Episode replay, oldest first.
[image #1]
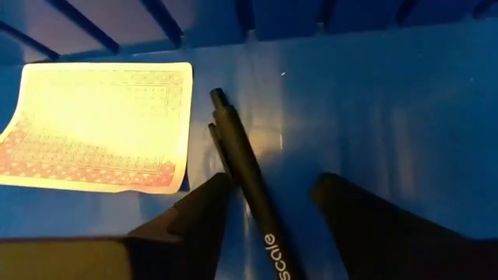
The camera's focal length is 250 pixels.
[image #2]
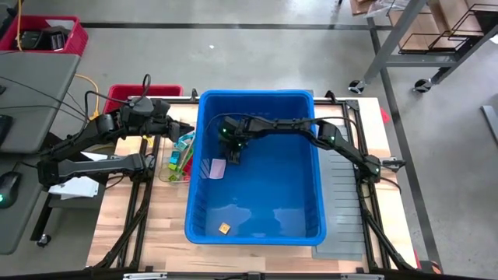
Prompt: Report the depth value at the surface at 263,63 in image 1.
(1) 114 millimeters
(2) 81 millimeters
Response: (1) 114 millimeters

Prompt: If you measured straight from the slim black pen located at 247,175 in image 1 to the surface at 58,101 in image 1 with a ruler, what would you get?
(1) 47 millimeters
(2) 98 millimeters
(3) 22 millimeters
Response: (2) 98 millimeters

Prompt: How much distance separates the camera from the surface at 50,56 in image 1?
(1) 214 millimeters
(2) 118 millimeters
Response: (2) 118 millimeters

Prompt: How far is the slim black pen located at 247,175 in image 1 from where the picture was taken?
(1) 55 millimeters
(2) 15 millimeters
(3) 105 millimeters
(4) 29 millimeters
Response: (3) 105 millimeters

